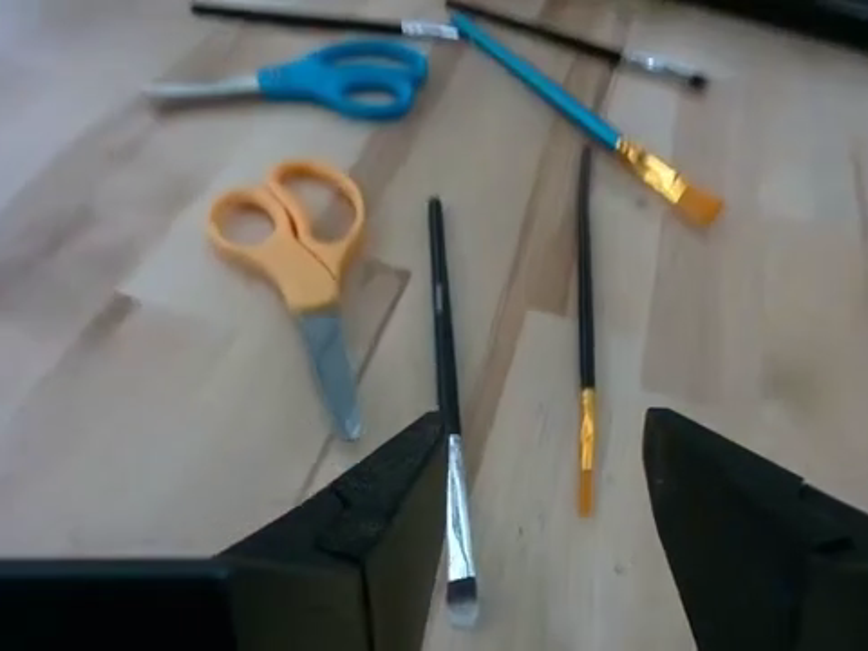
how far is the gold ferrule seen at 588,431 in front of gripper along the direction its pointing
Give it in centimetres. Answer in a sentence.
The approach-axis offset between the TCP and the gold ferrule seen at 588,431 is 6.5 centimetres.
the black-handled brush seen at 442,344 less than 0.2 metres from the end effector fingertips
Yes.
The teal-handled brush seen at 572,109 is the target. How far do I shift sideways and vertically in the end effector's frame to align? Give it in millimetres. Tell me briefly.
Go 26 millimetres right and 60 millimetres up.
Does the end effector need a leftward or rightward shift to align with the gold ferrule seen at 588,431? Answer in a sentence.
To reach the gold ferrule seen at 588,431, the hand has to go right.
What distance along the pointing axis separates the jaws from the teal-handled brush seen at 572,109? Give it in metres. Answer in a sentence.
The teal-handled brush seen at 572,109 lies ahead of the gripper tips, along the gripper axis, by 0.200 metres.
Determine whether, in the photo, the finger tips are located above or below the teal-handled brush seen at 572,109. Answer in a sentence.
The finger tips appear below the teal-handled brush seen at 572,109 in the photo.
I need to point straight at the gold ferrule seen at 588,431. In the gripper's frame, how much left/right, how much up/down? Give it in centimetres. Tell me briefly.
Move the gripper 1.9 centimetres right and 3.6 centimetres down.
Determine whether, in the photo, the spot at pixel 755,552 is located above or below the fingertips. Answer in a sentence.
In the photo, the spot at pixel 755,552 is below the fingertips.
